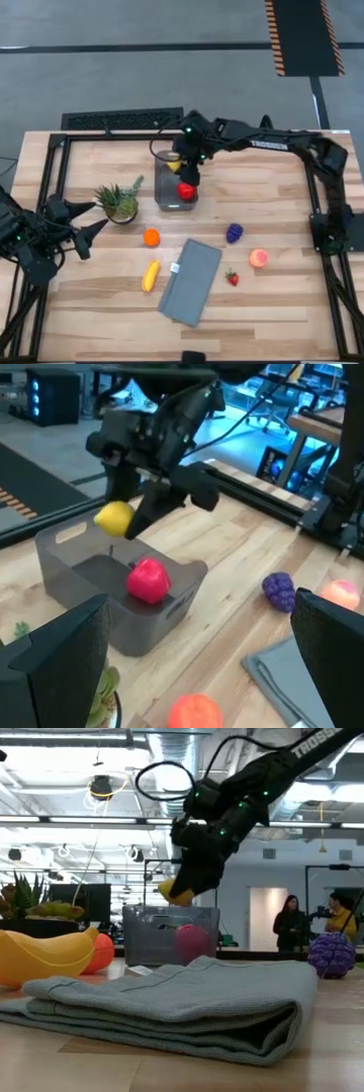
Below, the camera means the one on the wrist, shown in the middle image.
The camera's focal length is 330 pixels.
### how much to nudge the hand left or right for the lemon at (112, 517)
Round it. Use a full sentence.
Taken left-right from the claw, the lemon at (112, 517) is located 8 cm to the left.

### What's the remaining forward stroke to the lemon at (112, 517)? Round it. Use a full sentence.
The along-axis distance from the fingertips to the lemon at (112, 517) works out to 28 cm.

### Estimate the straight-line distance from the gripper tips to the tub at (120, 589). Round it. Use a full sentence.
From the end effector fingertips to the tub at (120, 589) it is 38 cm.

